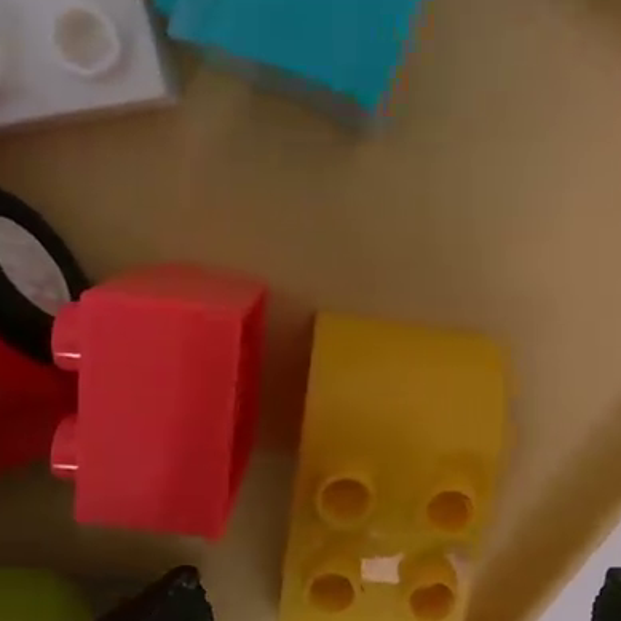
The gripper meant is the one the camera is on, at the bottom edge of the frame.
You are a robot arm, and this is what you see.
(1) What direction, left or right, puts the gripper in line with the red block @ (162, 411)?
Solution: left
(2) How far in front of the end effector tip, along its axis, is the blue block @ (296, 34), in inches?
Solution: 0.6
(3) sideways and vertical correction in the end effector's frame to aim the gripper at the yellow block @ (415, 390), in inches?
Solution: right 0.1; up 1.1
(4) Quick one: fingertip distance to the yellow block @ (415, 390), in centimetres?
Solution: 3.3
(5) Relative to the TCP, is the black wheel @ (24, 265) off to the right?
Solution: no
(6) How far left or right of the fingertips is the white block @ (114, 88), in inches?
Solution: left 1.6
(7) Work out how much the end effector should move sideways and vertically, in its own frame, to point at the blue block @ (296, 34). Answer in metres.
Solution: left 0.013; up 0.077
